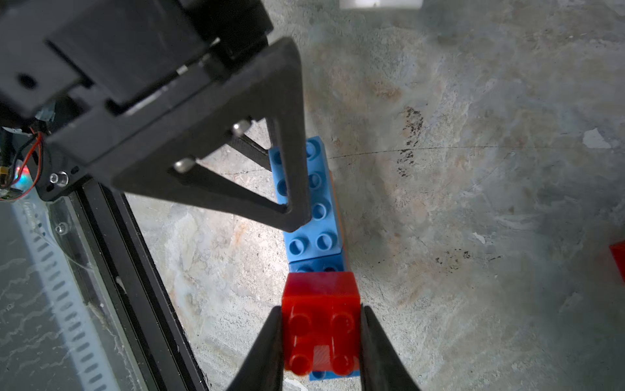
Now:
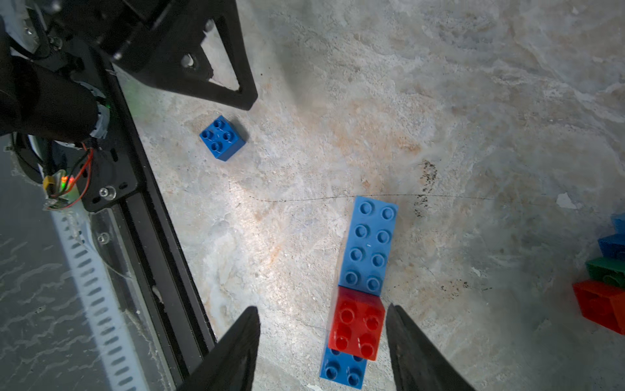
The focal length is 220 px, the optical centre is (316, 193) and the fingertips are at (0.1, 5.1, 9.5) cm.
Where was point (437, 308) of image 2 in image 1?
[432, 284]
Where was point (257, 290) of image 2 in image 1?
[224, 275]
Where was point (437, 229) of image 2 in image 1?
[426, 189]
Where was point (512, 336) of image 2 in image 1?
[531, 314]
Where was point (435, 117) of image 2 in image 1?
[417, 52]
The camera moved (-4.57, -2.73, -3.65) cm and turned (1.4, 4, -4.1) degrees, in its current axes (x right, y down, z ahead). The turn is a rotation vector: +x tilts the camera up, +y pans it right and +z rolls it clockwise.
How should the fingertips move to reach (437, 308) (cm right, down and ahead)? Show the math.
Same point in image 1: (432, 284)
Lens distortion: small
Without the rotation = (432, 284) rotated by (-1.4, -4, 4.1) degrees = (407, 295)
Disparity in x = 407 − 437 = -30 px
Pixels from centre = 407 − 316 = 91 px
Depth = (focal length × move right − pixels from centre × move ahead) / disparity = (220 × (-4.57) − 91 × (-3.65)) / (-30) = (-1005.4 − (-332.15)) / (-30) = -673.25 / (-30) = 22.4 cm
Right of the camera ≈ 12.3 cm
Down from the camera ≈ 10.9 cm
Offset = (right, down, depth) − fingertips = (12.3, 10.9, 22.4) − (0.1, 5.1, 9.5) = (12.2, 5.8, 12.9) cm
Between the fingers? no
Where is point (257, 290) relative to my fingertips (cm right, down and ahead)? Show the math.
Same point in image 1: (224, 275)
Lens distortion: small
Without the rotation = (224, 275) rotated by (-1.4, -4, 4.1) degrees = (198, 276)
Disparity in x = 198 − 257 = -59 px
Pixels from centre = 198 − 316 = -118 px
Depth = (focal length × move right − pixels from centre × move ahead) / disparity = (220 × (-4.57) − (-118) × (-3.65)) / (-59) = (-1005.4 − 430.7) / (-59) = -1436.1 / (-59) = 24.3 cm
Right of the camera ≈ -6.5 cm
Down from the camera ≈ 10.0 cm
Offset = (right, down, depth) − fingertips = (-6.5, 10.0, 24.3) − (0.1, 5.1, 9.5) = (-6.6, 4.9, 14.8) cm
Between the fingers? no
